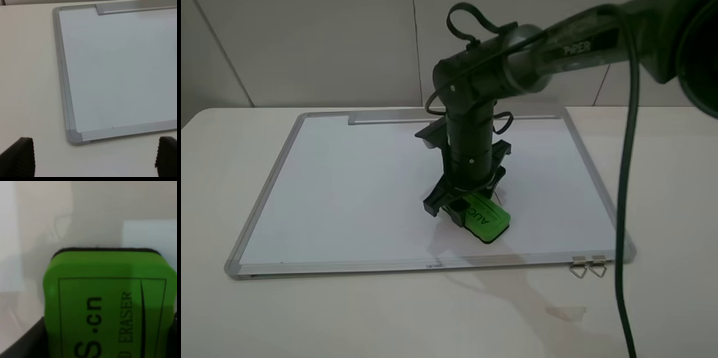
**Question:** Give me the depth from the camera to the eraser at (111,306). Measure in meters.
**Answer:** 0.094 m

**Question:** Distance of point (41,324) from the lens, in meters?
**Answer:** 0.103 m

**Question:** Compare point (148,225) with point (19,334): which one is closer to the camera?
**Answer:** point (148,225)

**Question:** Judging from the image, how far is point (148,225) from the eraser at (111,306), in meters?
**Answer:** 0.044 m

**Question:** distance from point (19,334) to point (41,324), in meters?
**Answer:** 0.042 m

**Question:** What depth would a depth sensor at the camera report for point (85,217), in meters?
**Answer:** 0.106 m

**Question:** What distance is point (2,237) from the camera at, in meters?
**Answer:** 0.111 m

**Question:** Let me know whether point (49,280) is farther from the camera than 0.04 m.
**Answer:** yes

